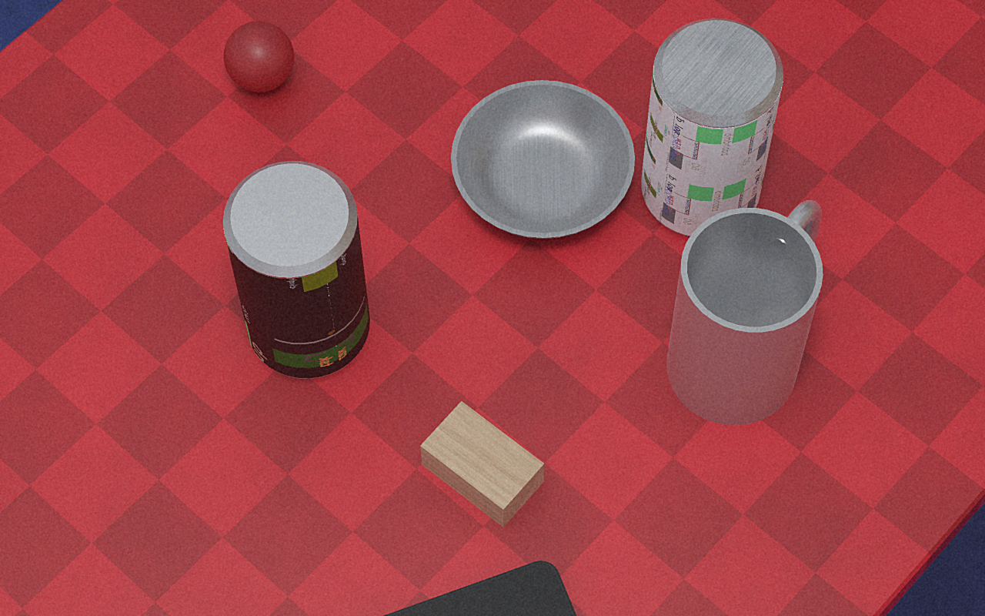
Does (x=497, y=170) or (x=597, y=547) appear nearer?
(x=597, y=547)

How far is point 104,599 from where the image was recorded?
1.119 meters

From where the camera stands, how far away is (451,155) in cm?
120.8

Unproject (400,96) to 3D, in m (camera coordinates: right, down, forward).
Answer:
(-0.052, -0.120, 1.257)

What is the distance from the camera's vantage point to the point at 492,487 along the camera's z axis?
3.674 feet

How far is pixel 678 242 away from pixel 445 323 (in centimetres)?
13.7

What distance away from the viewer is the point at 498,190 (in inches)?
48.17

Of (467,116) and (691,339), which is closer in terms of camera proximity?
(691,339)

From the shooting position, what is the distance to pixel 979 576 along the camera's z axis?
1.866 meters

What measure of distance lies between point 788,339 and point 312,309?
237 millimetres

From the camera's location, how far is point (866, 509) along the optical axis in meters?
1.140

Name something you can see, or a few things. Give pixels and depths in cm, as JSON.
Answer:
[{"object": "ball", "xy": [258, 56], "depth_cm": 122.6}, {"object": "mug", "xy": [746, 290], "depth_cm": 116.7}]

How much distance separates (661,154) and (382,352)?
0.182 metres

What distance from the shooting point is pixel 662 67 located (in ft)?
3.673

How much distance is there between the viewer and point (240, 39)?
1.230 meters

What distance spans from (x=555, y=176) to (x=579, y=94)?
4.8 centimetres

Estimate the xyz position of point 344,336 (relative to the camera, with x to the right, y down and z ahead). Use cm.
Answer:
(-7.7, 1.5, 114.5)
